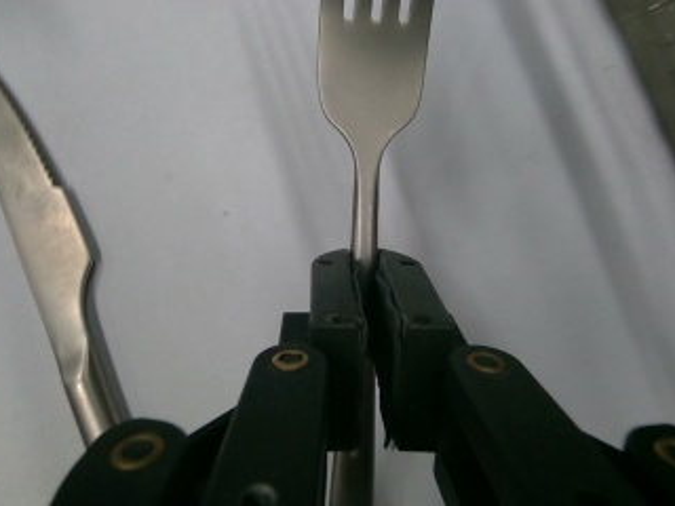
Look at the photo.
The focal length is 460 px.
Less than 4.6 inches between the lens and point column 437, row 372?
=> Yes.
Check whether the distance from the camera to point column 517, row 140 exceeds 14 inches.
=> No.
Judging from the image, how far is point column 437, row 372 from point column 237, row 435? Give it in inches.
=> 1.3 inches.
